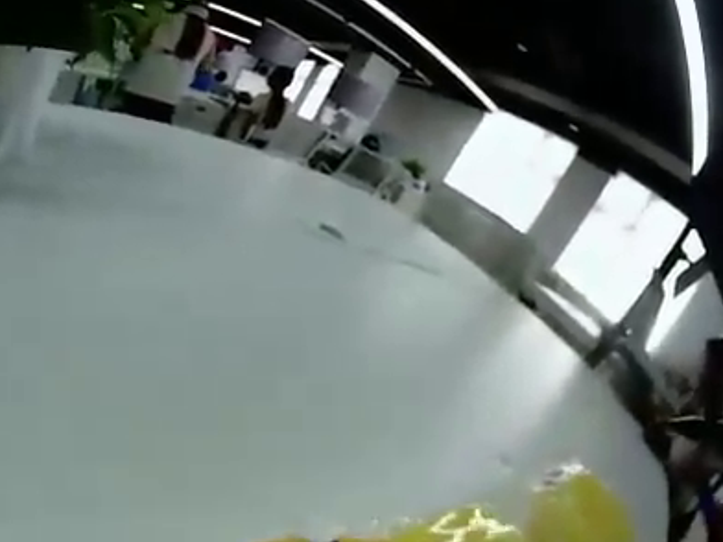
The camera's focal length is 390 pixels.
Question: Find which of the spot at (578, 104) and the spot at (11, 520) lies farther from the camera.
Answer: The spot at (578, 104) is deeper.

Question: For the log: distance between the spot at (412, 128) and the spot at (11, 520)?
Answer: That's roughly 661.1 cm.

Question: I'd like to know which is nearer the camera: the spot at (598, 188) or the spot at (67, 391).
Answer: The spot at (67, 391), by the look of it.

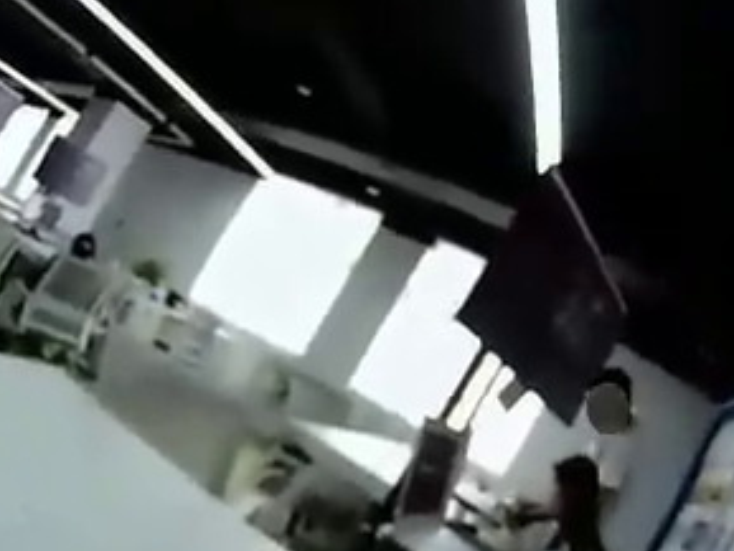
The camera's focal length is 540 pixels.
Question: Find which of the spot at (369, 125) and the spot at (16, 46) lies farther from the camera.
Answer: The spot at (16, 46) is deeper.

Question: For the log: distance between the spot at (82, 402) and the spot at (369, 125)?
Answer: That's roughly 368.7 cm.

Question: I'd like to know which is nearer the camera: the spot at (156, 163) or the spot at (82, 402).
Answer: The spot at (82, 402), by the look of it.

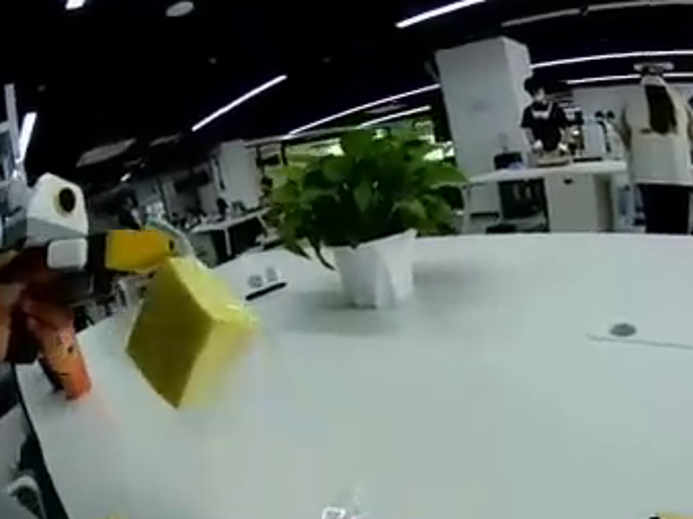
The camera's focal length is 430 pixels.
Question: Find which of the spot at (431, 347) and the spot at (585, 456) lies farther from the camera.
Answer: The spot at (431, 347) is deeper.

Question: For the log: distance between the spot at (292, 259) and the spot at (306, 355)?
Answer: That's roughly 90.0 cm.

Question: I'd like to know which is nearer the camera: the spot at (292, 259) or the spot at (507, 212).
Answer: The spot at (292, 259), by the look of it.

